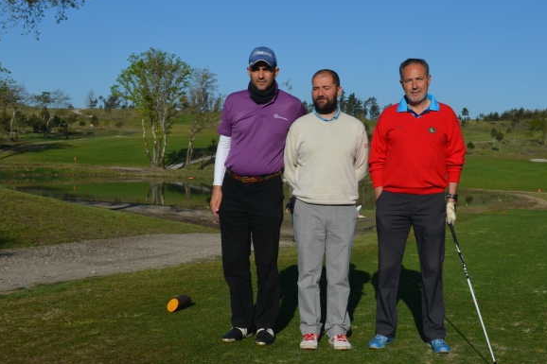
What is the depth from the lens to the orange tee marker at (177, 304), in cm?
699.2
